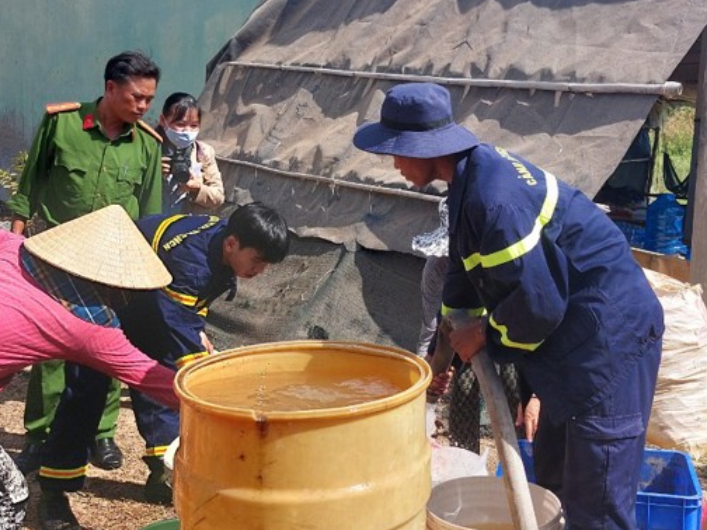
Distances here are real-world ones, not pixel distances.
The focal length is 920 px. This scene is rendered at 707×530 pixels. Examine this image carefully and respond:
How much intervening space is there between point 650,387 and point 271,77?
449 centimetres

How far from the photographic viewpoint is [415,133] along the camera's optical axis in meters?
2.81

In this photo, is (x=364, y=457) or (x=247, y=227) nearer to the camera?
(x=364, y=457)

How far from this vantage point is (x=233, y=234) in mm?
3376

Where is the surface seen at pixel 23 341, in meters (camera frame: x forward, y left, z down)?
(2.84, 1.00, 0.23)

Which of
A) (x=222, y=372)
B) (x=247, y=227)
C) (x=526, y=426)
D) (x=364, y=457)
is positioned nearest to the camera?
(x=364, y=457)

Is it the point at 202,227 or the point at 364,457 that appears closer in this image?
the point at 364,457

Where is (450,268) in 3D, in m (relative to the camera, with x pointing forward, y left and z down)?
(3.10, -0.33, 0.01)

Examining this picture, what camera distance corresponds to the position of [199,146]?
586cm

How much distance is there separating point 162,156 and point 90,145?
0.85 meters

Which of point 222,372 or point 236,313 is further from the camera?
point 236,313

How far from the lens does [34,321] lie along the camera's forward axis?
2.82 m

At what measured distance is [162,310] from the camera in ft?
11.5

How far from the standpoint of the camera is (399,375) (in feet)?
8.13

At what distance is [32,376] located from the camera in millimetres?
4444

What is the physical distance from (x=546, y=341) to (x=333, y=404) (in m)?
0.81

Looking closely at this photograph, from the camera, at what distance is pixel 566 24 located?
520 centimetres

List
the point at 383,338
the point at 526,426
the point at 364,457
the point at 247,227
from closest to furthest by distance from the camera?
the point at 364,457
the point at 247,227
the point at 526,426
the point at 383,338

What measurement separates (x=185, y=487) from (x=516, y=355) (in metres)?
1.14

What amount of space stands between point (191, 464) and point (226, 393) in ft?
0.88

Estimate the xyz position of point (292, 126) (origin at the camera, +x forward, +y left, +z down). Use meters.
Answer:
(6.34, 0.42, -0.95)

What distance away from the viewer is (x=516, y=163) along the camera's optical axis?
112 inches

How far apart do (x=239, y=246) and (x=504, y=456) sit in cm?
128
